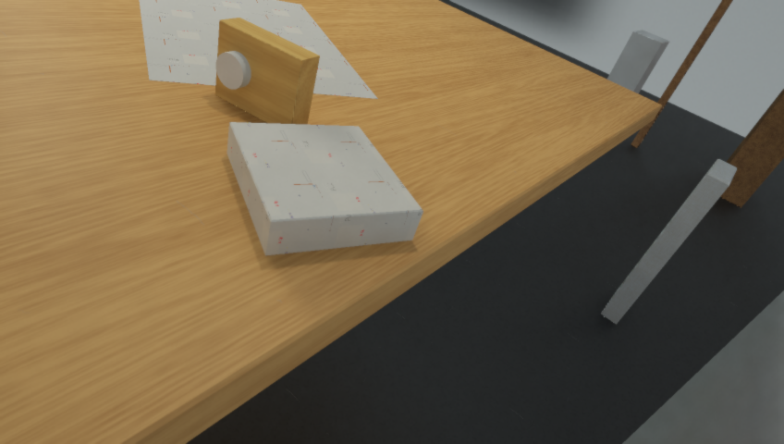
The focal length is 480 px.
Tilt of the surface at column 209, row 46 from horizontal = 0°
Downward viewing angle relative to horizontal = 35°
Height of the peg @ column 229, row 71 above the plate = 0.9 centimeters
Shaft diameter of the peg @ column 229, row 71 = 2.8 centimeters
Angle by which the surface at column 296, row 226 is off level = 90°
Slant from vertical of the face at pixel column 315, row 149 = 90°
